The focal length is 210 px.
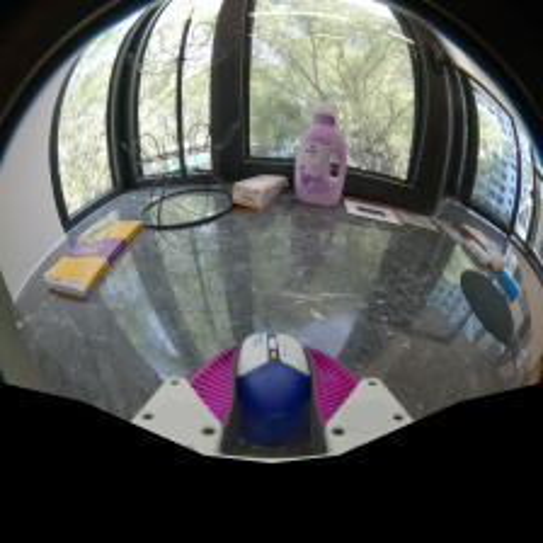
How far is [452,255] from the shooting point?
1.224 ft

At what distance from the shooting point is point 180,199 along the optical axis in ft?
1.81

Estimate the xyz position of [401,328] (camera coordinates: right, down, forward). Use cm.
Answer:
(16.2, 7.2, 22.2)

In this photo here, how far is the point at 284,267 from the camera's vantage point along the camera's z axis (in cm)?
31.3

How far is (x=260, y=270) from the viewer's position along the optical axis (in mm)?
306

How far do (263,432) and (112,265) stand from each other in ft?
1.20

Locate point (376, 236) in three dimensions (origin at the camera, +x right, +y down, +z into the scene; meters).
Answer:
(0.223, -0.073, 0.408)

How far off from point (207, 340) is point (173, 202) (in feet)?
1.56

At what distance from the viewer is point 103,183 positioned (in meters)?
0.58

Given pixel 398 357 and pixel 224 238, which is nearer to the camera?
pixel 398 357

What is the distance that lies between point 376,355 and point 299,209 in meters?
0.38

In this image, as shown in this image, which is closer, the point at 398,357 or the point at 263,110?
the point at 398,357

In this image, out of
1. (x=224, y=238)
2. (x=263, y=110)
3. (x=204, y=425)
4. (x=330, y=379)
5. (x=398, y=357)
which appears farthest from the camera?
(x=263, y=110)

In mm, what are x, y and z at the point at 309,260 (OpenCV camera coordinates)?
(58, -16, 329)

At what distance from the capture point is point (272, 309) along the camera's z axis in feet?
0.82

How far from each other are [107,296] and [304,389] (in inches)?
11.79

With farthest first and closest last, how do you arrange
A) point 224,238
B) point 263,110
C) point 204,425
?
point 263,110
point 224,238
point 204,425

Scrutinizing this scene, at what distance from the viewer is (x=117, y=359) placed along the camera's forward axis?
172 millimetres

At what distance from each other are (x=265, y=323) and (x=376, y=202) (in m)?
0.56

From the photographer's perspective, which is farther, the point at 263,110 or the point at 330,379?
the point at 263,110

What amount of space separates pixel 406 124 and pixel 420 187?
0.22 m

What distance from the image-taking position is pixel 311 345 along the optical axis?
0.687 feet

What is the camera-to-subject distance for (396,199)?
1.834 feet
